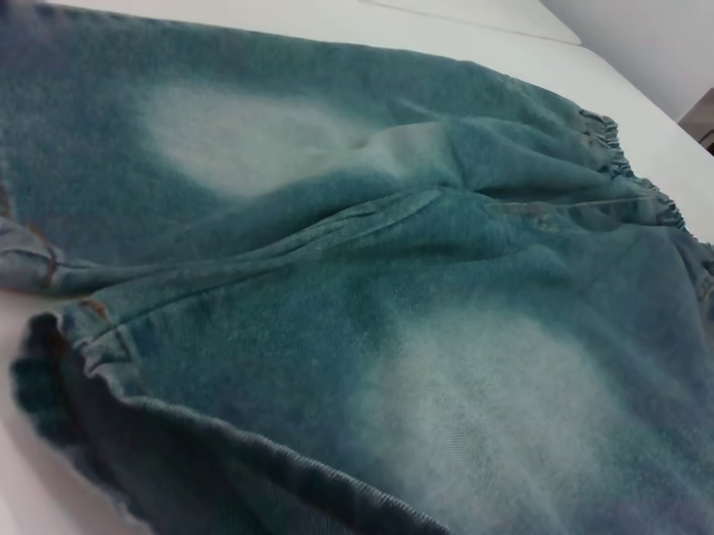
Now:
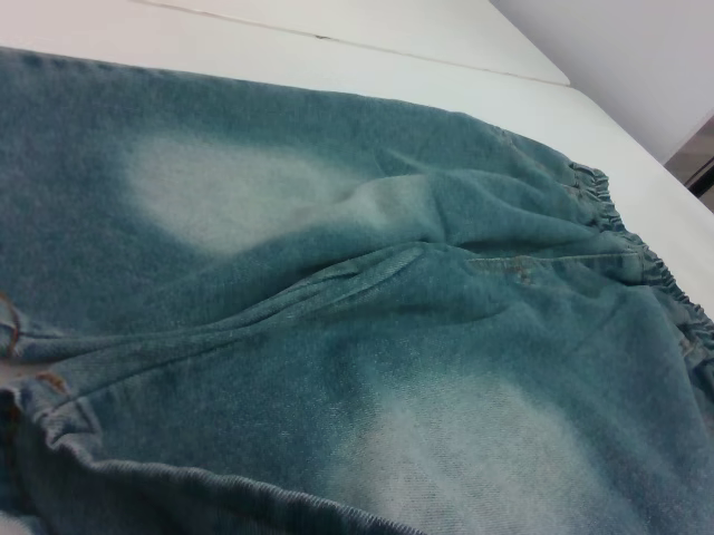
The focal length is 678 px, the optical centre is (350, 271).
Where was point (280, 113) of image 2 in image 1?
[290, 63]
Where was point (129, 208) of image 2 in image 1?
[151, 154]
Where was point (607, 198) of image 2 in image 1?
[616, 146]
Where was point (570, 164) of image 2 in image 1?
[580, 111]
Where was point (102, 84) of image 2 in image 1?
[115, 36]
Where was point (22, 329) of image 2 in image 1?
[58, 260]
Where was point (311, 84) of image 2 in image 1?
[318, 37]
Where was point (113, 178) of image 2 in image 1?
[132, 125]
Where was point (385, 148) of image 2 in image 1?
[395, 97]
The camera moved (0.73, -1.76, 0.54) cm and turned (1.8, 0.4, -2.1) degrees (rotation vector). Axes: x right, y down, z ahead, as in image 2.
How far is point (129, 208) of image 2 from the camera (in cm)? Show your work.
In image 1: (151, 154)
Lens distortion: small
With the camera's turn undone = (151, 154) rotated by (-1.8, -0.4, 2.1) degrees = (151, 168)
Shift in y = 168 - 208 = -40 px
Pixels from centre = 168 - 271 = -103 px
Depth = (focal length * move down - pixels from centre * move ahead) / shift = (678 * (-1.76) - (-103) * 0.54) / (-40) = (-1193.28 - (-55.62)) / (-40) = -1137.66 / (-40) = 28.4 cm
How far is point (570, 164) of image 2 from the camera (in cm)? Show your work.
In image 1: (580, 111)
Lens distortion: small
With the camera's turn undone = (580, 111) rotated by (-1.8, -0.4, 2.1) degrees = (578, 142)
Shift in y = 142 - 164 = -22 px
Pixels from centre = 142 - 271 = -129 px
Depth = (focal length * move down - pixels from centre * move ahead) / shift = (678 * (-1.76) - (-129) * 0.54) / (-22) = (-1193.28 - (-69.66)) / (-22) = -1123.62 / (-22) = 51.1 cm
